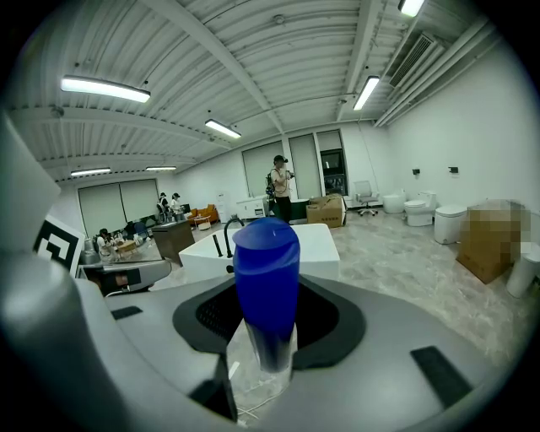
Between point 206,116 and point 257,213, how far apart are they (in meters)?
3.088

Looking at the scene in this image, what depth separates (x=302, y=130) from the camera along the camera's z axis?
363.9 cm

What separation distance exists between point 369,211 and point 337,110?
2.886 meters

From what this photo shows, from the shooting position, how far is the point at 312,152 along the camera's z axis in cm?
378.0

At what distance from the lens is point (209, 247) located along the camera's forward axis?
4.119ft

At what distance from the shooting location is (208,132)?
3012 mm

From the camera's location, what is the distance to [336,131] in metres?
3.382

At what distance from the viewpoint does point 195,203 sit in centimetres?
572.0

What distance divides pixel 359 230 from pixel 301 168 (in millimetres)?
2689

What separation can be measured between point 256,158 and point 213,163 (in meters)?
1.907

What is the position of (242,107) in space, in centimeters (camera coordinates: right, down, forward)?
(-61.0, -237.1, 228.8)

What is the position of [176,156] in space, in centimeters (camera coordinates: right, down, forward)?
(-363.9, -228.7, 406.2)

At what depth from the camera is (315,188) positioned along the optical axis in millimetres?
4020

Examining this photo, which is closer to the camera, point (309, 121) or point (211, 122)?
point (211, 122)

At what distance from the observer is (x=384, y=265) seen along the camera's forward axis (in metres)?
1.166

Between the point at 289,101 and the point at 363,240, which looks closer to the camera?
the point at 363,240

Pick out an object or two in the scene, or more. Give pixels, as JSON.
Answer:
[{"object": "bottle", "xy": [266, 278]}]
